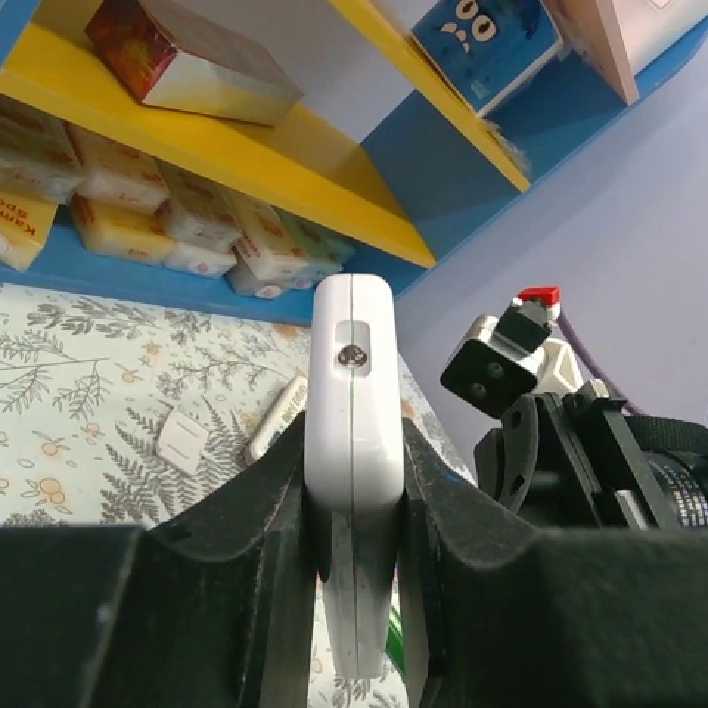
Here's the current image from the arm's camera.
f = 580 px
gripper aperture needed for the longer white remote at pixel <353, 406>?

16 mm.

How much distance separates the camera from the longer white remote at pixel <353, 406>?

102 mm.

